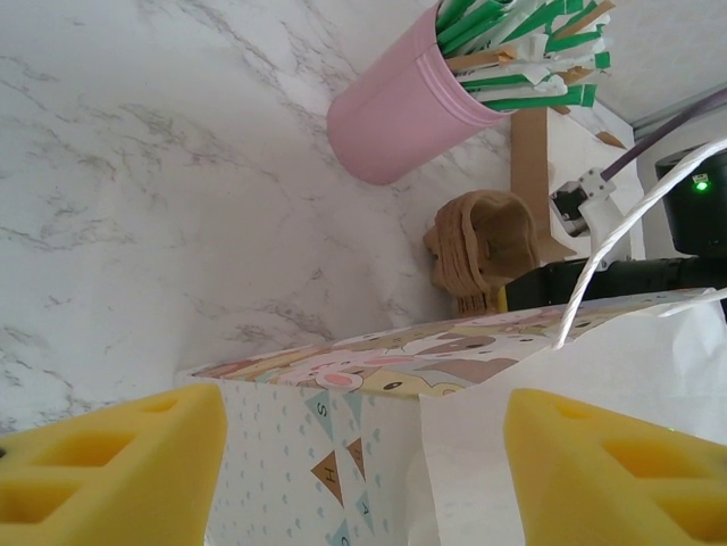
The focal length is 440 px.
Looking at this photo, is the spot at pixel 503,166 or the spot at pixel 290,471 farther from where the picture was taken? Return JSON.
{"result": "spot at pixel 503,166"}

Which lies at the greater depth: the spot at pixel 109,243 or the spot at pixel 636,83? Return JSON.
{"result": "spot at pixel 636,83"}

Tell me if the spot at pixel 626,456 is beyond 0.05 metres from the camera. Return JSON.
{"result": true}

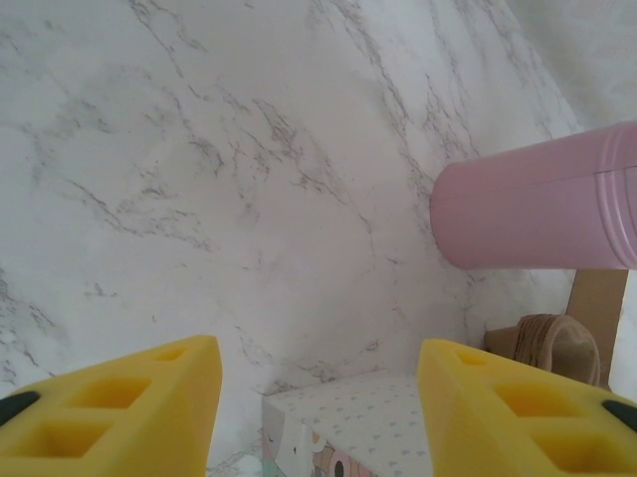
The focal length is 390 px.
Looking at this photo, is the spot at pixel 39,57 or the spot at pixel 588,60 farther from where the picture was taken? Return JSON.
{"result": "spot at pixel 588,60"}

Which lies at the greater depth: the spot at pixel 567,31 or the spot at pixel 384,375? Return JSON.
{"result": "spot at pixel 567,31"}

Tell me if the spot at pixel 38,221 is beyond 0.4 metres from the camera. Return JSON.
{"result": false}

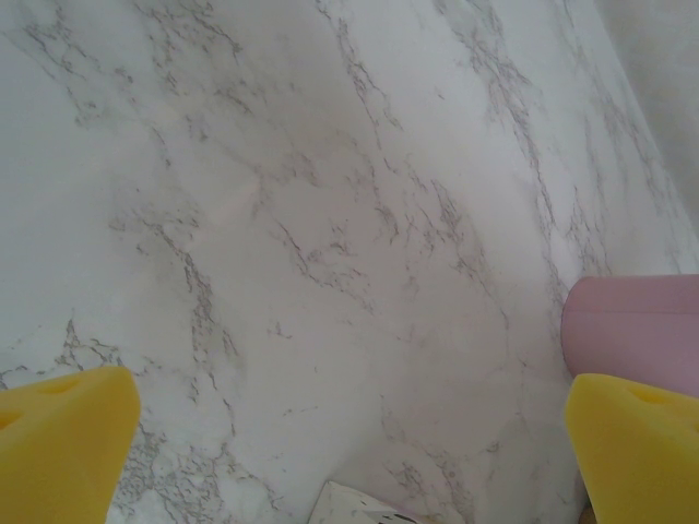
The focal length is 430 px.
Which lies at the greater depth: the spot at pixel 463,455 or the spot at pixel 91,91? Return JSON.
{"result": "spot at pixel 463,455"}

Tell me if the spot at pixel 494,260 is beyond 0.7 metres from the camera. Return JSON.
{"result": false}

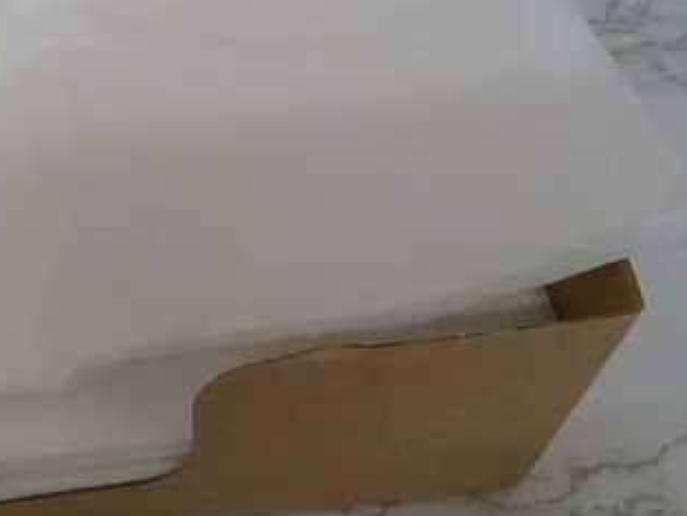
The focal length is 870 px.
Tell me if the spot at pixel 591,367 is beyond 0.06 metres from the camera. Return JSON.
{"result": true}

